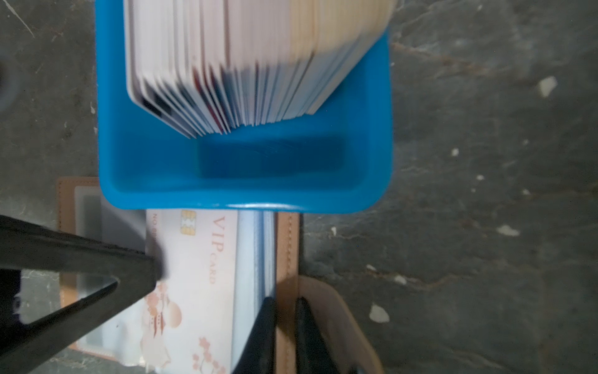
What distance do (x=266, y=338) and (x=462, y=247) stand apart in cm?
7.9

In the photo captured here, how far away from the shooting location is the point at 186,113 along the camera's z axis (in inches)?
2.88

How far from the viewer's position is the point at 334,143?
0.091m

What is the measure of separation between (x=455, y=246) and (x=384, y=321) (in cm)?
4.0

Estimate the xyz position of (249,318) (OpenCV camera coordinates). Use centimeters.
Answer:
(-1.8, 5.8, 9.9)

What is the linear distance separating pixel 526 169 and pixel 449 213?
1.09 inches

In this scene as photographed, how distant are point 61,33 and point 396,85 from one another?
0.709 ft

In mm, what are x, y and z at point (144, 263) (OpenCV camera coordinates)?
(-72, 35, 105)

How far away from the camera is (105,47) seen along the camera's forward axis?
0.242 ft

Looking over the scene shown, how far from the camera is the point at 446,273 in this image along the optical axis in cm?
8.2

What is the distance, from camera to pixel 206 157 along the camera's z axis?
10.8 cm

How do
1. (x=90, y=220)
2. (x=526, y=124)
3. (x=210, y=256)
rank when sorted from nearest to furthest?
(x=526, y=124) < (x=210, y=256) < (x=90, y=220)

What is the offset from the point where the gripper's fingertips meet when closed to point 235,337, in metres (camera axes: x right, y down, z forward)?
(-0.026, 0.017, 0.006)

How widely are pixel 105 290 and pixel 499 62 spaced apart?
0.604 feet

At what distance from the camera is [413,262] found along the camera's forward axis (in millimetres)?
85

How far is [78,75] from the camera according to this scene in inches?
5.50

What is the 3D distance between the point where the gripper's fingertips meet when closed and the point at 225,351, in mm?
41

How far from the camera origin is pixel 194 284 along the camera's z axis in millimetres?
107

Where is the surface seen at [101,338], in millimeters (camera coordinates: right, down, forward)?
(-115, 87, 129)

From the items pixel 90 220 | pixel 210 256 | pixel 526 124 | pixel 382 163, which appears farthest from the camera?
pixel 90 220

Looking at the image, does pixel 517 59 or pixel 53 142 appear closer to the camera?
pixel 517 59

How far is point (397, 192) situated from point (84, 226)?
180 mm

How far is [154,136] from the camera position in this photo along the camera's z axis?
3.40 inches

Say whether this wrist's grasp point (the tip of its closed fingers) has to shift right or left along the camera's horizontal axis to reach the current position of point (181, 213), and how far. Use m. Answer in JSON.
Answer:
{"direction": "left", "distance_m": 0.056}

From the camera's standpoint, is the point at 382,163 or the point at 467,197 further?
the point at 467,197

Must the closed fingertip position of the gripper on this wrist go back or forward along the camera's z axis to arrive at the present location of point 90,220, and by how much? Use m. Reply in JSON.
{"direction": "forward", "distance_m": 0.035}
